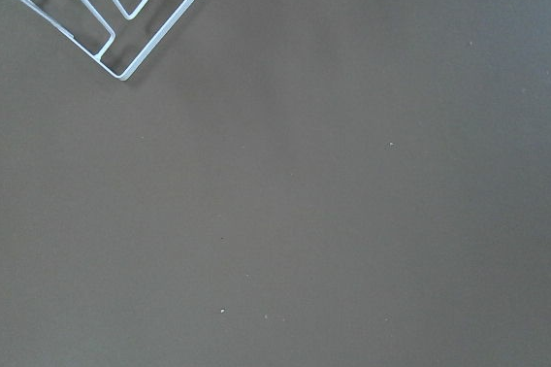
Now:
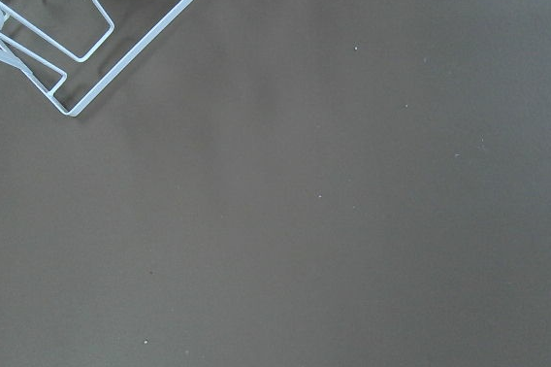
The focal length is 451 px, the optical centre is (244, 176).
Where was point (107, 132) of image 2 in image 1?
[161, 95]
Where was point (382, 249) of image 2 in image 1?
[457, 191]
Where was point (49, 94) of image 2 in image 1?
[97, 58]
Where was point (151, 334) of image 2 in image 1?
[227, 302]
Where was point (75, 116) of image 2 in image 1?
[126, 79]
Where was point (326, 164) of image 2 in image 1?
[394, 109]
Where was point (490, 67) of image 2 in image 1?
out of view
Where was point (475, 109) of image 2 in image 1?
[538, 41]
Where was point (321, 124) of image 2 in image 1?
[386, 69]
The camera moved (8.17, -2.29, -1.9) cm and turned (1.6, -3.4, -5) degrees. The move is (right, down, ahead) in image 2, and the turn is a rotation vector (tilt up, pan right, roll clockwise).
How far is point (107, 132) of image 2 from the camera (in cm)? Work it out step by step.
In image 1: (161, 95)
Lens distortion: small
Corrected for the turn = (161, 95) rotated by (-1.6, 3.4, 5) degrees = (195, 103)
Disparity in x = 195 - 107 = 88 px
Pixels from centre = 195 - 244 = -49 px
Depth = (focal length × move right - pixels from centre × move ahead) / disparity = (451 × 8.17 - (-49) × (-1.9)) / 88 = (3684.67 - 93.1) / 88 = 3591.57 / 88 = 40.8 cm
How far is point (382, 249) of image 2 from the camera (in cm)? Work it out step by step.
In image 1: (457, 191)
Lens distortion: small
Corrected for the turn = (457, 191) rotated by (-1.6, 3.4, 5) degrees = (488, 225)
Disparity in x = 488 - 382 = 106 px
Pixels from centre = 488 - 244 = 244 px
Depth = (focal length × move right - pixels from centre × move ahead) / disparity = (451 × 8.17 - 244 × (-1.9)) / 106 = (3684.67 - (-463.6)) / 106 = 4148.27 / 106 = 39.1 cm
